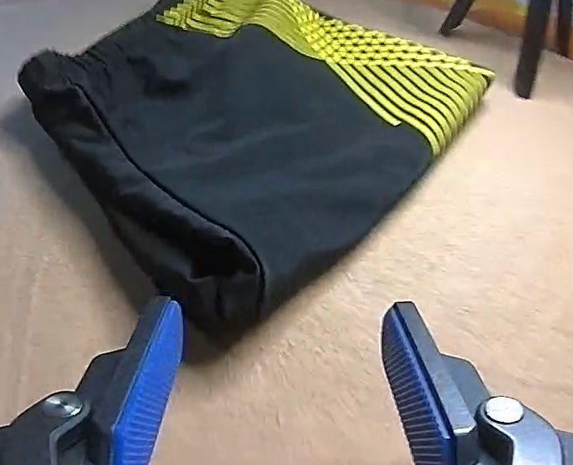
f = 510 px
the point at <486, 49> z-depth:
14 inches
camera depth of the point at <539, 82>:
13 inches
sensor-to-point at <92, 166> distance:
10 inches
nearer item, the point at <85, 219> vs the point at <246, 44>:
the point at <85, 219>
camera-nearest of the point at <193, 32> and the point at <186, 249>:
the point at <186, 249>
distance between the point at <246, 44> and the point at <85, 219>:
6 inches
